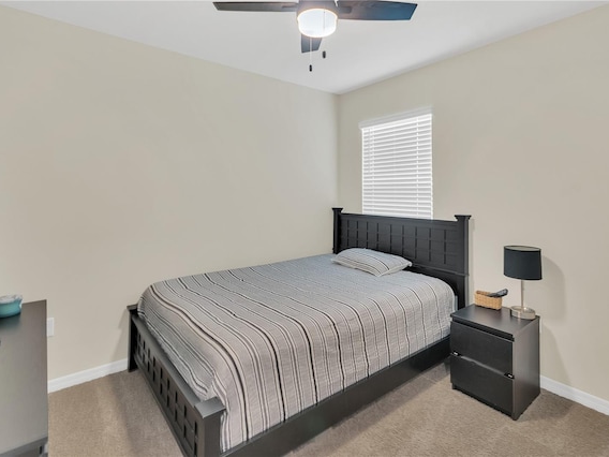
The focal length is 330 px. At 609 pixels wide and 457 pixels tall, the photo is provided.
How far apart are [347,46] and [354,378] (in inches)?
99.7

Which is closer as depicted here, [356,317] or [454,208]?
[356,317]

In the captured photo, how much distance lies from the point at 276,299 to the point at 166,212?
4.42 feet

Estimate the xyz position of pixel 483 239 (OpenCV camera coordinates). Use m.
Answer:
(1.53, 0.10, 2.76)

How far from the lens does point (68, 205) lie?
8.26 feet

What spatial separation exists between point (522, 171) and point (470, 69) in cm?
101

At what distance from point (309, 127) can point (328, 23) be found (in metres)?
2.16

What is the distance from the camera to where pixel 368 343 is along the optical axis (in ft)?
6.90

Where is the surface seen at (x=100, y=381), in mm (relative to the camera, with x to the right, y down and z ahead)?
(-1581, 1185, 2603)

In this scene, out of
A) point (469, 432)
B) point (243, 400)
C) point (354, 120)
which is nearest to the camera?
point (243, 400)

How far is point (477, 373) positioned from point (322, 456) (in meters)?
1.21

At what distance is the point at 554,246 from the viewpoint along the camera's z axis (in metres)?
2.34

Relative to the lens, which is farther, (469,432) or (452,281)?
(452,281)

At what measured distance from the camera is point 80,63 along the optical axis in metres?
2.52

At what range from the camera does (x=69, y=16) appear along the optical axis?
2.38 meters

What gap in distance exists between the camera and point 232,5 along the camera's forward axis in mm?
1622

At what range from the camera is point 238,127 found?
130 inches

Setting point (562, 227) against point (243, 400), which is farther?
point (562, 227)

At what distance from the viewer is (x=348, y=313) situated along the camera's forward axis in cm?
209

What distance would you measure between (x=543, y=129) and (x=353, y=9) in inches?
67.9

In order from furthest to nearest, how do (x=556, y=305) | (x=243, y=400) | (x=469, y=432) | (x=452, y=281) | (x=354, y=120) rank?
(x=354, y=120) > (x=452, y=281) > (x=556, y=305) > (x=469, y=432) > (x=243, y=400)

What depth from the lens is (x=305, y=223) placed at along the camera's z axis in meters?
3.88

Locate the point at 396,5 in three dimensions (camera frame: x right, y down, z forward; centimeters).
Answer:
(45, -110, 161)
